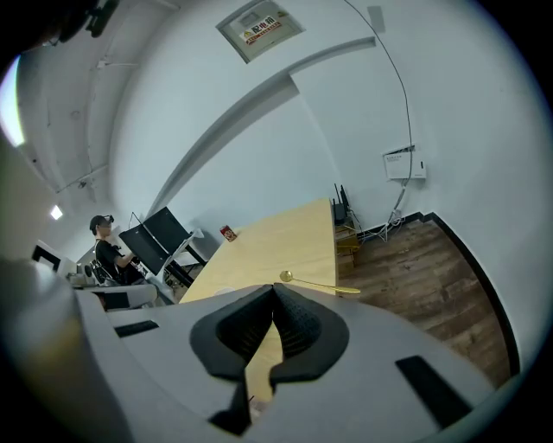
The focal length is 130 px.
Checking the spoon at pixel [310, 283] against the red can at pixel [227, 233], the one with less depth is the spoon.
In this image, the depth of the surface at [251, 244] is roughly 0.533 m.
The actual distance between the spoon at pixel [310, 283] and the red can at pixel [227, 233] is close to 0.512 m.
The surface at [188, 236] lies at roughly 1.414 m from the camera.
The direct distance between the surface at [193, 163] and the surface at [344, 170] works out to 1.438 m.
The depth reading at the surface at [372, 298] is 0.665 m.
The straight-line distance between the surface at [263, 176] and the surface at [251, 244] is 0.763 m.
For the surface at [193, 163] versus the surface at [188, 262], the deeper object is the surface at [188, 262].
